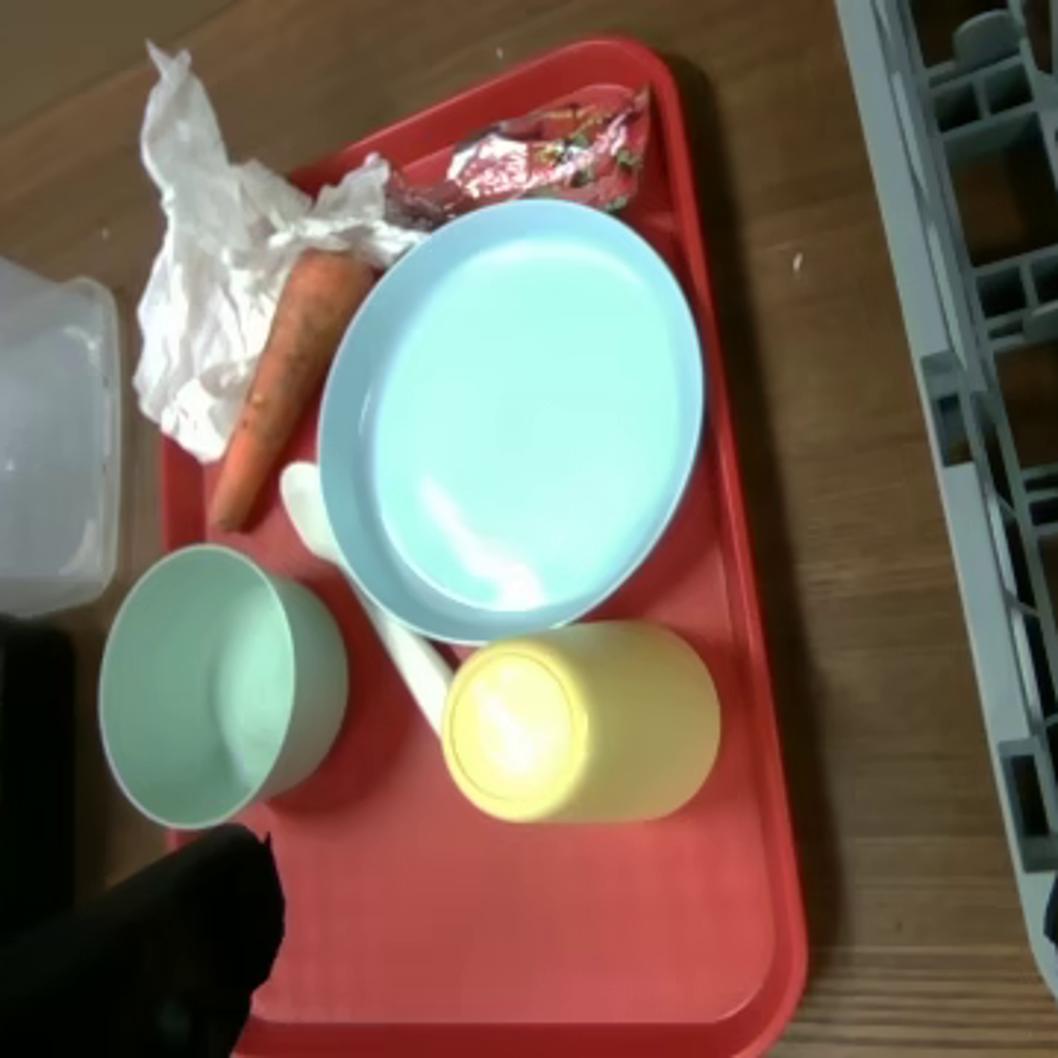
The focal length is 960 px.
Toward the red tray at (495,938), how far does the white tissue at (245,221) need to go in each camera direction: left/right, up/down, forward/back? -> Right 12.6 cm, down 30.5 cm, back 6.2 cm
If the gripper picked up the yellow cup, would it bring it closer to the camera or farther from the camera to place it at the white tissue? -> Farther
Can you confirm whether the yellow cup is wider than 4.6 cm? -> Yes
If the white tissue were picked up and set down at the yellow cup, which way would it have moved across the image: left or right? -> Right
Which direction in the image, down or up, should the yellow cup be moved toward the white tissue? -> Up
